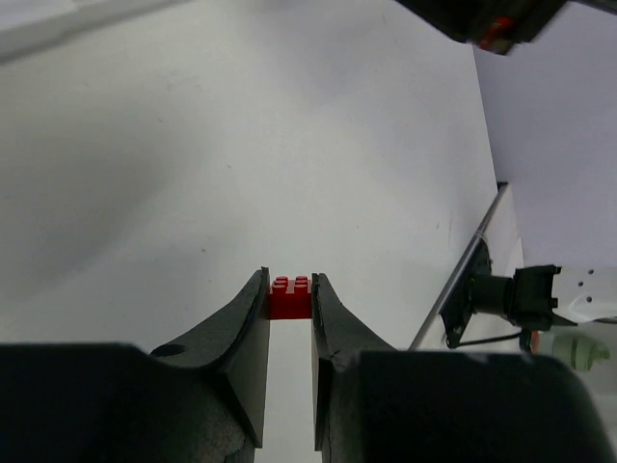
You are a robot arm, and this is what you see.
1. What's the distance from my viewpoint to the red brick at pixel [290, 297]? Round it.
14 centimetres, roughly.
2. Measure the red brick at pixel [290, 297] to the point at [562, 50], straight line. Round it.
~69 centimetres
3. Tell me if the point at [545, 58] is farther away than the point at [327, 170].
yes
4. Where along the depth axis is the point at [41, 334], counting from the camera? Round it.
It's about 20 centimetres away.
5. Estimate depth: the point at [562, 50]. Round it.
Depth: 60 centimetres.
